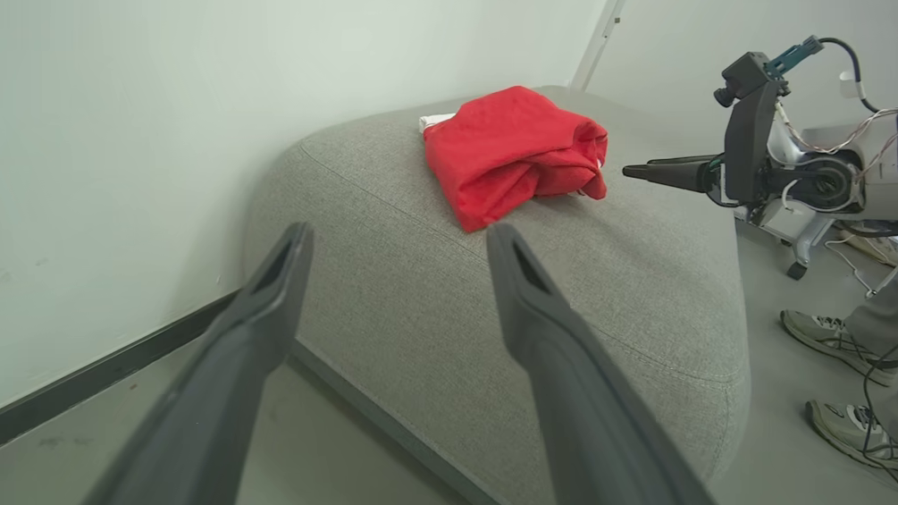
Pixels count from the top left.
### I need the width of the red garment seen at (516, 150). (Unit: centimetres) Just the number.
12.3

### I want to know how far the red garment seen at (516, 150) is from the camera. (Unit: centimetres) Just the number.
42.2

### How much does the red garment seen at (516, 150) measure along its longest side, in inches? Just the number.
7.6

